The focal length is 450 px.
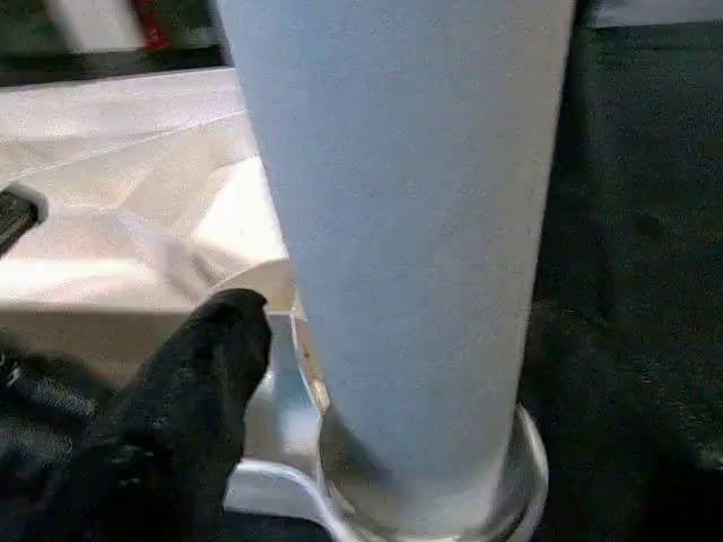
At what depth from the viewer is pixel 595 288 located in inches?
7.73

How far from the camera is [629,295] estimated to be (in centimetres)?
19.0

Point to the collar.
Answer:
[522, 474]

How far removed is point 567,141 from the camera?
0.971ft

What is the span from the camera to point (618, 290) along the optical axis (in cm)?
19.2
